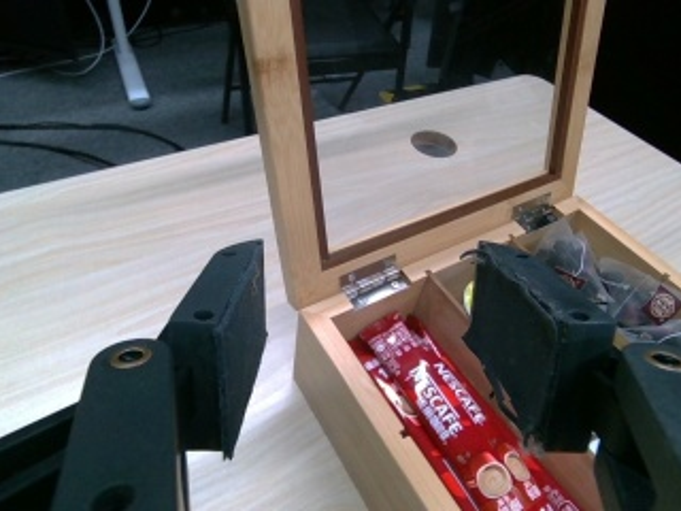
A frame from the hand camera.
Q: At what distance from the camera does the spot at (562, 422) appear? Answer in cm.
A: 7.7 centimeters.
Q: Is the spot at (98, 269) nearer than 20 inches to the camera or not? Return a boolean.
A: True
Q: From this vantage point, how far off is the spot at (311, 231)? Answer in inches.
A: 9.0 inches.
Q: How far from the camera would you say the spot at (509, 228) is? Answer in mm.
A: 304 millimeters.
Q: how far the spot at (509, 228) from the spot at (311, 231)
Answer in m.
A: 0.145 meters.
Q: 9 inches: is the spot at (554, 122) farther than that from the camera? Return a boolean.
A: True
